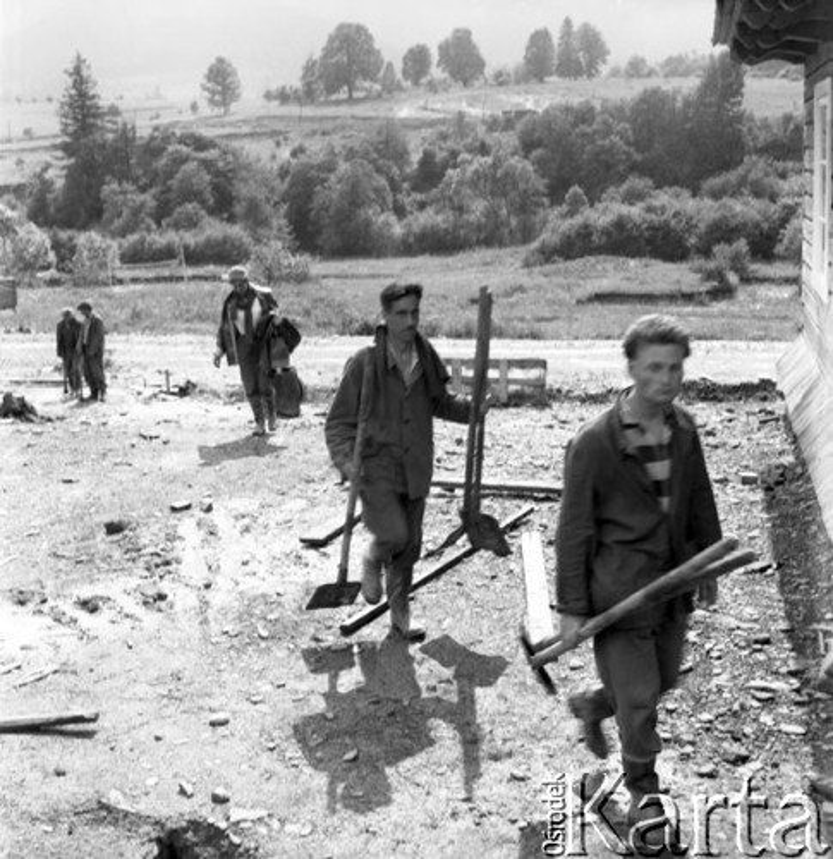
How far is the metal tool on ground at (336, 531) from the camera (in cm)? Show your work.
Edges: (301, 546), (361, 518)
Physical size ≈ 41.0 cm
Size in the image = √((361 − 301)² + (546 − 518)²) = 66 px
Focal length ≈ 1230 px
Distance = focal length × physical size / size in the image = 1230 × 41.0 / 66 = 764.1 cm
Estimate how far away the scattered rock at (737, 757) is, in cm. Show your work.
Edges: (721, 755), (750, 759)
Physical size ≈ 11.3 cm
Size in the image = √((750 − 721)² + (759 − 755)²) = 29 px
Distance = focal length × physical size / size in the image = 1230 × 11.3 / 29 = 479.3 cm
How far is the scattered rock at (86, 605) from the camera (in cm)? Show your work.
Edges: (75, 603), (101, 603)
Physical size ≈ 14.8 cm
Size in the image = 101 − 75 = 26 px
Distance = focal length × physical size / size in the image = 1230 × 14.8 / 26 = 700.2 cm
